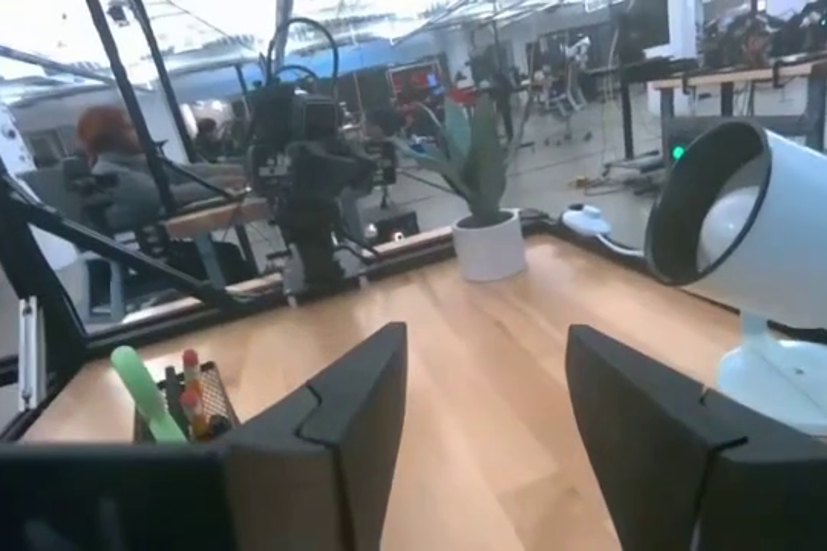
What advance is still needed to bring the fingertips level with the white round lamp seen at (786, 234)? 6.1 inches.
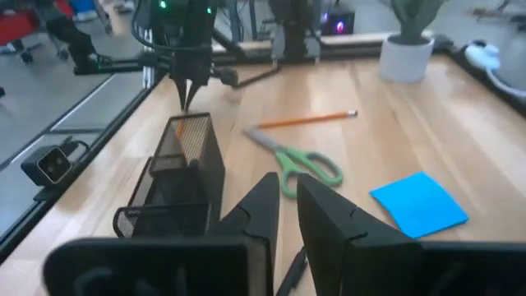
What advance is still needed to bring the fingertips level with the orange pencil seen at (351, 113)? 14.7 inches.
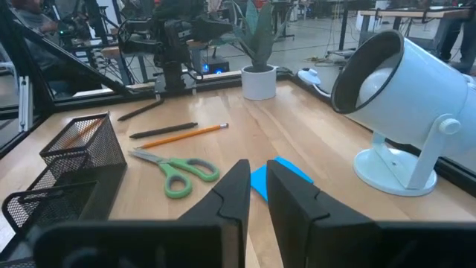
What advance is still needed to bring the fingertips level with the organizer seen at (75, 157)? 6.9 inches.
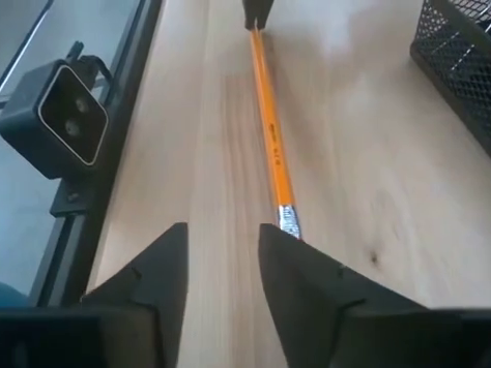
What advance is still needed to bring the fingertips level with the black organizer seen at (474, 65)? 1.9 inches.
